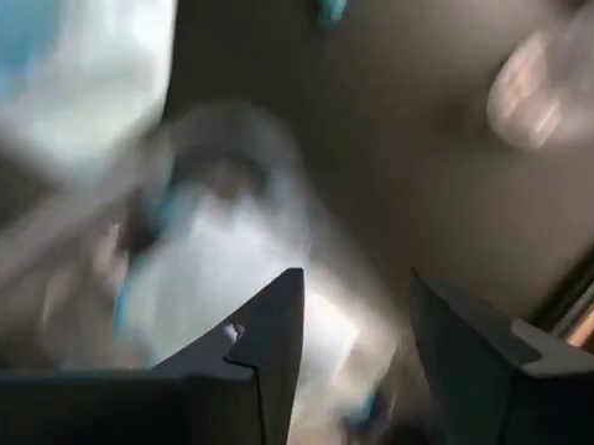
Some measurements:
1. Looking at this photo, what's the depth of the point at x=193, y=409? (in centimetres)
It's roughly 3.8cm from the lens.
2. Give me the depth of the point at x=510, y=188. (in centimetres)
The point at x=510, y=188 sits about 33.0cm away.
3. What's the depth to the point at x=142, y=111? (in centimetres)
Its depth is about 24.8cm.
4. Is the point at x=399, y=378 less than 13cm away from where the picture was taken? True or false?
false
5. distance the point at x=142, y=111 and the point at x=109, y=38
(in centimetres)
~4.2cm
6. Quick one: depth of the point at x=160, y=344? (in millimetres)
It's about 247mm away.
